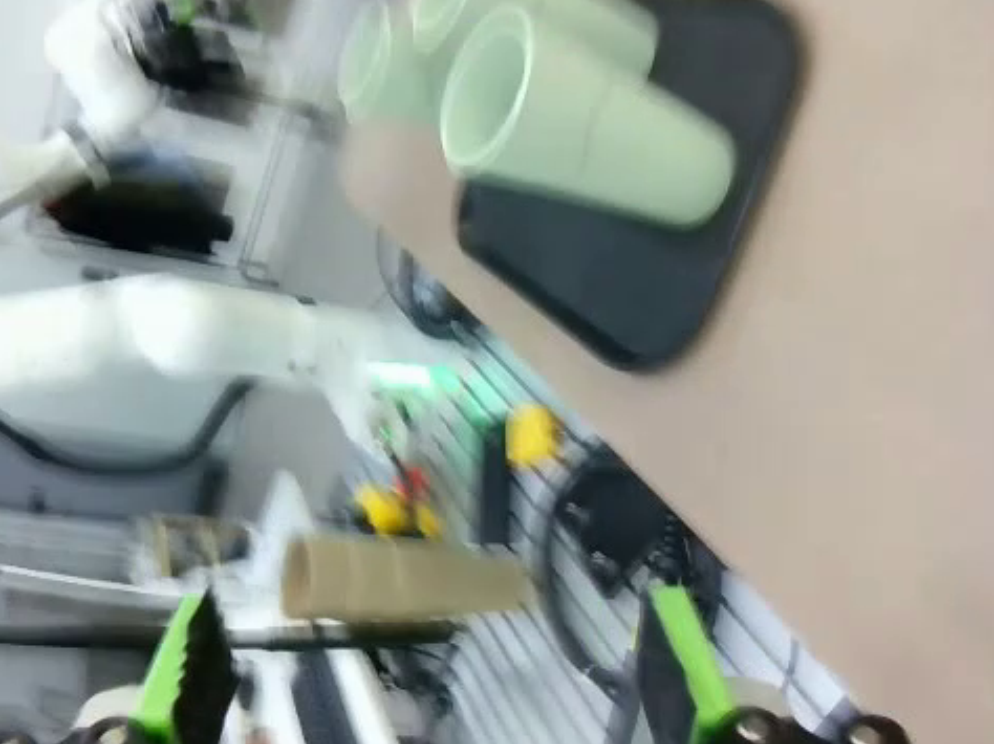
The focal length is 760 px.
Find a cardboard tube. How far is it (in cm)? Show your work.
Position in the image: (340, 575)
Endpoints: (404, 621), (410, 539)
Size in pixels = √((410 − 404)² + (621 − 539)²) = 82 px
Real size ≈ 7.9 cm
Depth = focal length × real size / size in pixels = 760 × 7.9 / 82 = 73.2 cm
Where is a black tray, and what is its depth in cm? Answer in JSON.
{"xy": [630, 286], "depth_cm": 49.1}
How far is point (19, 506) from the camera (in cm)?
462.4
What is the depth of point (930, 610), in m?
0.281
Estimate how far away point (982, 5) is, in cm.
26.6
